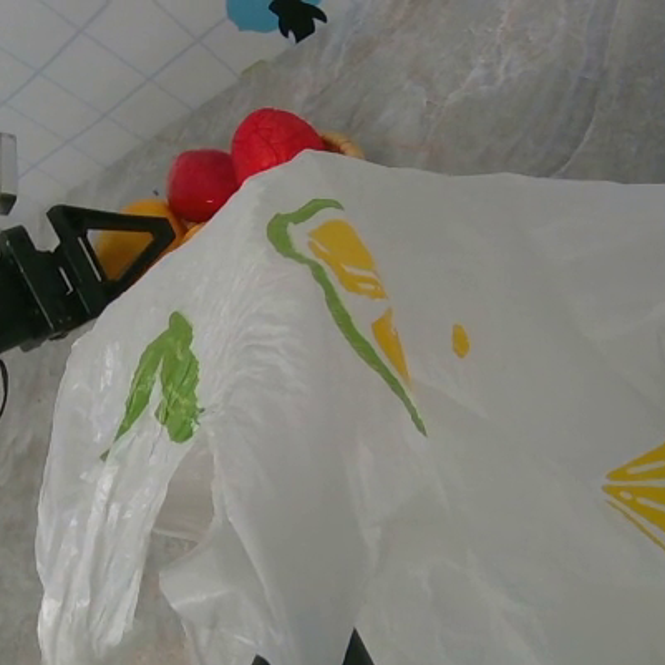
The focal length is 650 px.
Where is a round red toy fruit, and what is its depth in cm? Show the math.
Location: (271, 136)
Opposite edges: (232, 152), (308, 123)
Size in the image = sqrt((308 - 232)**2 + (152 - 123)**2) = 81 px
True size ~ 5.0 cm
Depth = focal length * true size / size in the image = 650 * 5.0 / 81 = 40.1 cm
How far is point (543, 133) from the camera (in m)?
0.337
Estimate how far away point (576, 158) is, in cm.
32.1
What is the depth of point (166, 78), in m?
0.594
